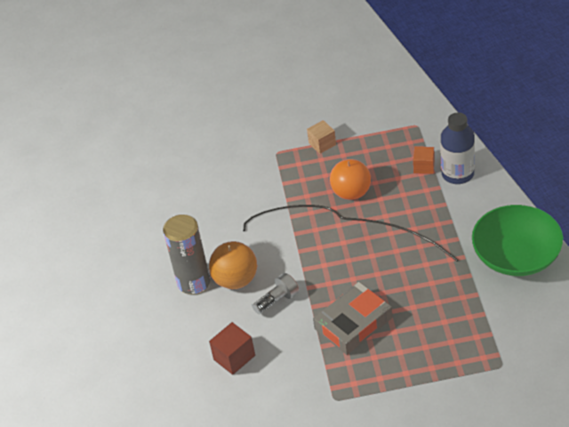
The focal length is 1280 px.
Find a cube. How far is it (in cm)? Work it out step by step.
Pixel: (423, 160)
Edges: (424, 147), (424, 173)
Size in the image = 173 - 147 = 26 px
Physical size ≈ 4.2 cm
Distance from the camera = focal length * physical size / size in the image = 1280 * 4.2 / 26 = 206.8 cm
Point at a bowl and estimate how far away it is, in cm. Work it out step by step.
Pixel: (516, 239)
Edges: (472, 240), (562, 240)
Size in the image = 562 - 472 = 90 px
Physical size ≈ 13.5 cm
Distance from the camera = focal length * physical size / size in the image = 1280 * 13.5 / 90 = 192.0 cm
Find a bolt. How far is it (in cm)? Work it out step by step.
Pixel: (276, 293)
Edges: (254, 310), (293, 280)
Size in the image = sqrt((293 - 254)^2 + (310 - 280)^2) = 49 px
Physical size ≈ 7.5 cm
Distance from the camera = focal length * physical size / size in the image = 1280 * 7.5 / 49 = 195.9 cm
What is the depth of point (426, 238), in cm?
200.6
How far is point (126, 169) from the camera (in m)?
2.188
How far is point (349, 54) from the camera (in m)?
2.329
